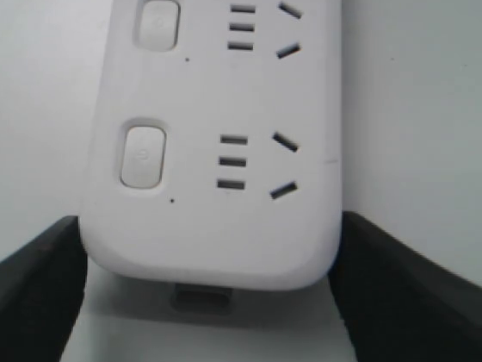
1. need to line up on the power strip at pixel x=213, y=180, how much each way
right: 0.000 m and up: 0.028 m
